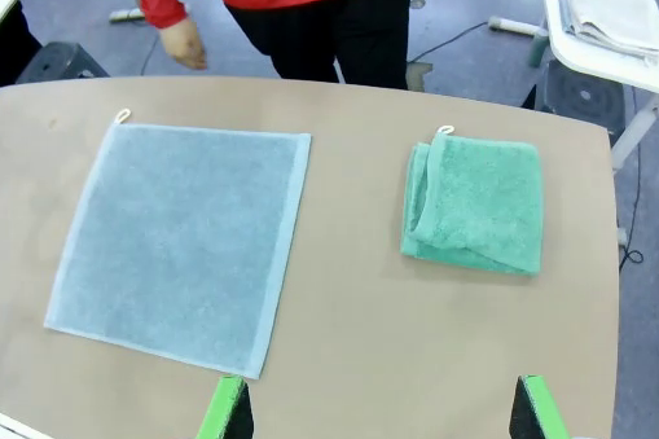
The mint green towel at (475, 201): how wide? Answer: 0.180m
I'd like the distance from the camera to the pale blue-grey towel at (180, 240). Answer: 0.601m
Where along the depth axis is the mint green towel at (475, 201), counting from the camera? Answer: 0.569m
